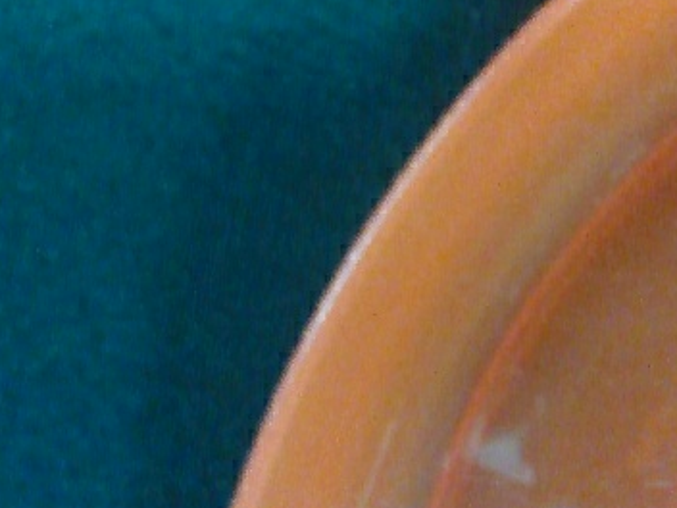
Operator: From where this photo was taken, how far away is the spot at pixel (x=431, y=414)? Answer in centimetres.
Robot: 9.8
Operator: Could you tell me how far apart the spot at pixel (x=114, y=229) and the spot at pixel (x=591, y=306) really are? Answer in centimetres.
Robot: 4.3
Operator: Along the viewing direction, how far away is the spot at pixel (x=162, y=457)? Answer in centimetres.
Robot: 10.6
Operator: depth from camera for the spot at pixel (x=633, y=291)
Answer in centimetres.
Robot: 10.0
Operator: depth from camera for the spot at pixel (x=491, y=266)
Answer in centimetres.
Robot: 9.4
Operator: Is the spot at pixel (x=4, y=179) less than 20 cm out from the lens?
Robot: Yes.
